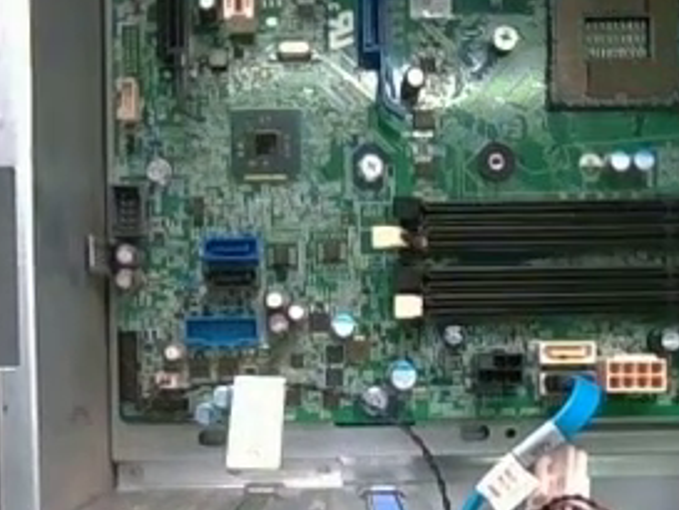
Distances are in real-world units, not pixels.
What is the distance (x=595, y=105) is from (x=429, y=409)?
4.28 inches

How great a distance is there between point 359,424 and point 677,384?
101mm

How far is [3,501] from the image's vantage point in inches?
6.14

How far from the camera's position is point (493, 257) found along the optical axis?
30.8 centimetres

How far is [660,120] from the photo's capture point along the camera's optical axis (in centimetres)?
31.7

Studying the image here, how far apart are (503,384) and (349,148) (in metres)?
0.088

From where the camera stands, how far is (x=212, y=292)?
0.309 meters

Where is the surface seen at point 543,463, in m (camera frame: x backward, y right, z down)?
(-0.306, 0.064, 0.066)

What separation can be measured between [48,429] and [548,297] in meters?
0.154

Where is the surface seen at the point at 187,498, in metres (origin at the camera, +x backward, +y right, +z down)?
(-0.278, -0.044, 0.070)

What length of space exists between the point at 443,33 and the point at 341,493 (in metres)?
0.148

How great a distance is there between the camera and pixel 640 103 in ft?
1.032

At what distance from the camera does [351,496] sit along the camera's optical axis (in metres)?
0.267

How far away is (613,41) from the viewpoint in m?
0.319

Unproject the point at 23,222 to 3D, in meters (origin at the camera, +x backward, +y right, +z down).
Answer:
(-0.161, -0.051, -0.005)

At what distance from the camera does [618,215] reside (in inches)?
12.15

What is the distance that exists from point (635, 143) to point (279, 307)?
124 mm

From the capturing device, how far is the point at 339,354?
0.307m
